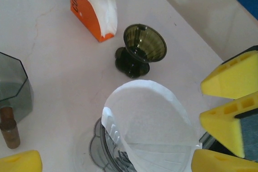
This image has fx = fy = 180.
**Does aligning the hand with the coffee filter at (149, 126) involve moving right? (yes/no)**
yes

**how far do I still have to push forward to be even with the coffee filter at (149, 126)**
10.0 cm

